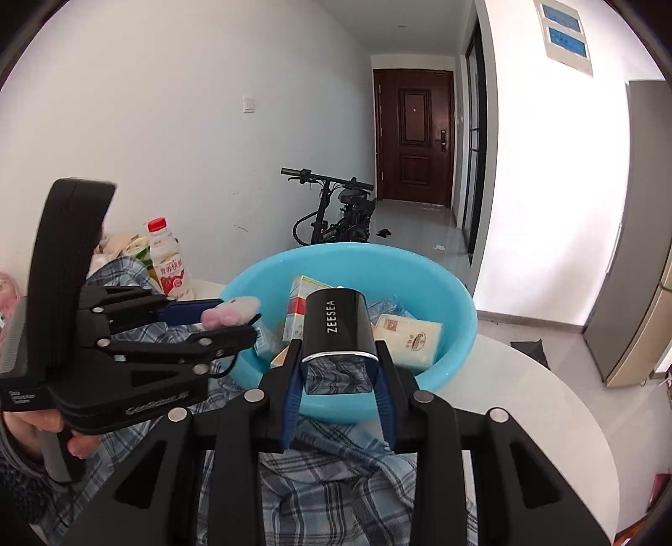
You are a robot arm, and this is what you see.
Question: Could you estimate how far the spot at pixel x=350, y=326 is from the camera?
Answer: 110 mm.

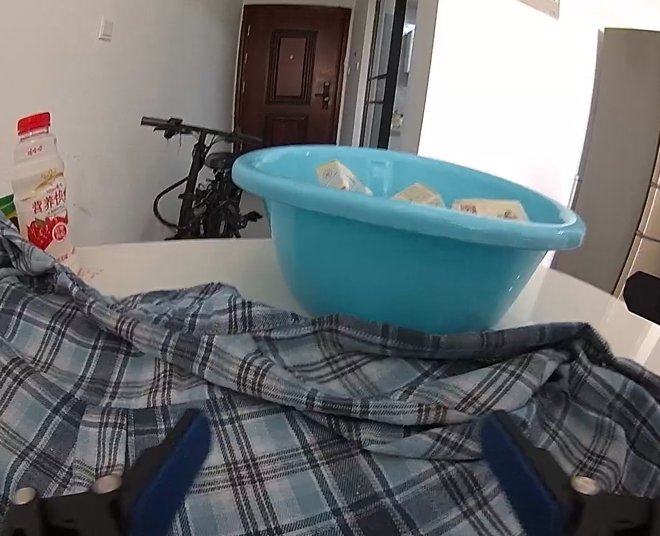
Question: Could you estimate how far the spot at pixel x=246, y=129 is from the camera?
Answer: 3739 mm.

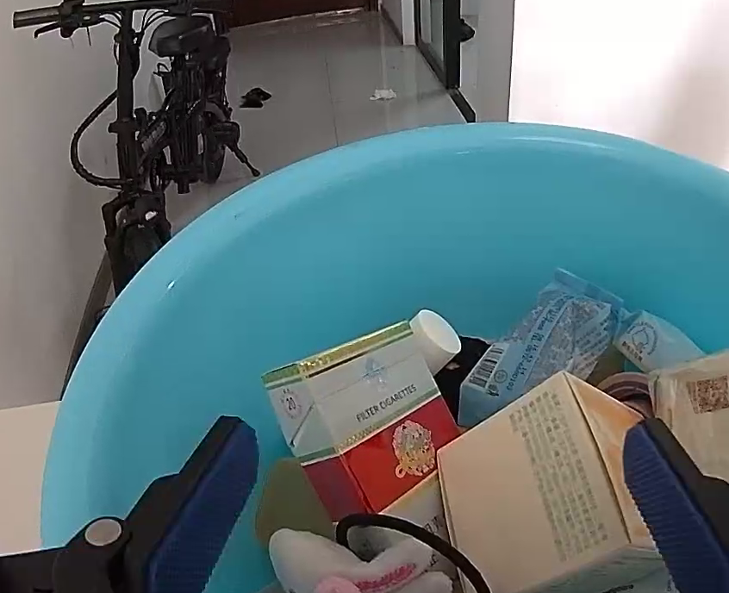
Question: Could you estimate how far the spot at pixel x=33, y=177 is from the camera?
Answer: 1145 mm.

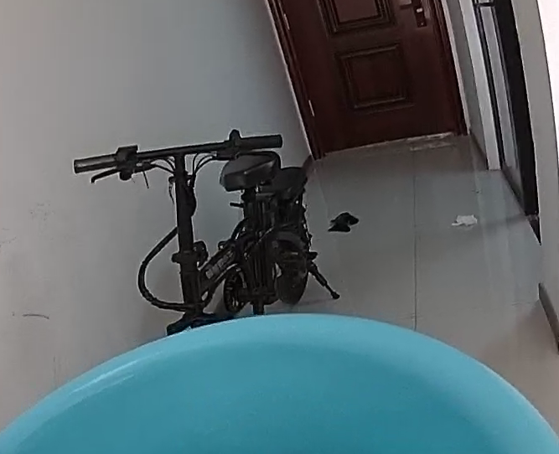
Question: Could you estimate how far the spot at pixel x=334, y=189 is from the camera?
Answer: 3268 mm.

